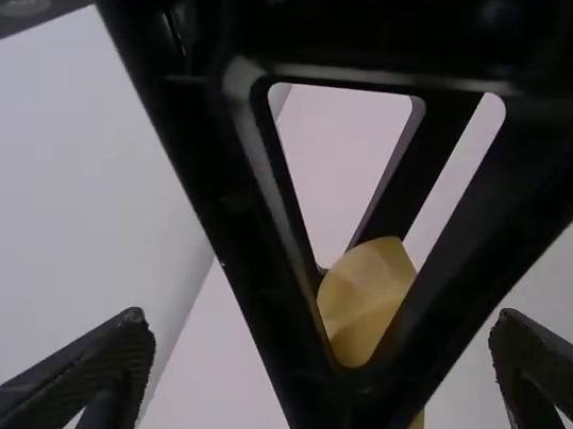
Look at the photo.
**Question:** sideways move needed to align with the yellow block in centimetres?
**Answer:** 0.9 centimeters right

**Question:** In the eye-in-hand camera, how far vertically is the yellow block from the gripper's approach line in centimetres?
**Answer:** 1.5 centimeters up

